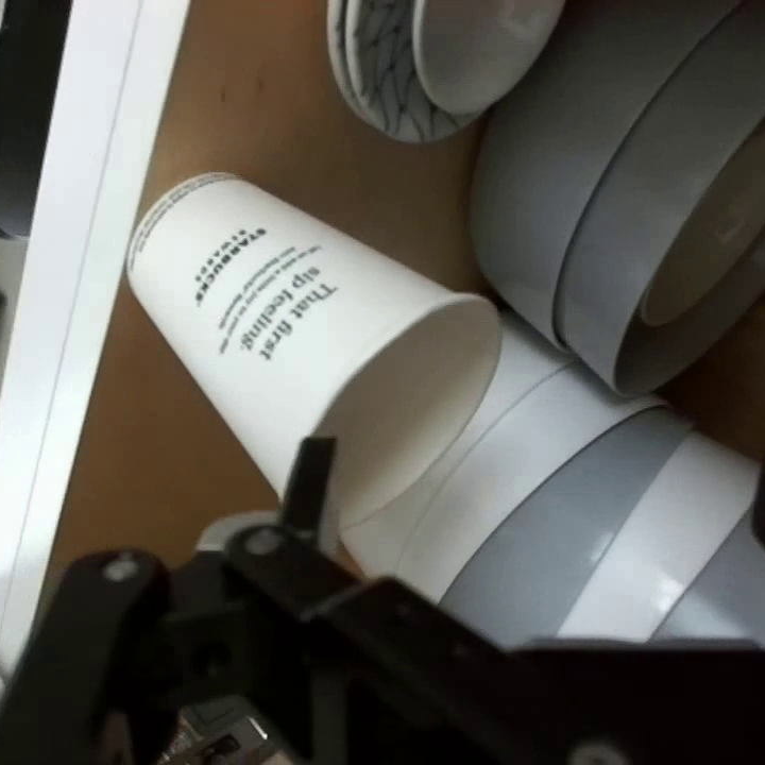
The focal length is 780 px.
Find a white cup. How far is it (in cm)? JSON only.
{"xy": [332, 346], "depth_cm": 18.2}
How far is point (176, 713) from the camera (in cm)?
11.4
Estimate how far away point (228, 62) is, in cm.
21.8
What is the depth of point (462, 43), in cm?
23.3
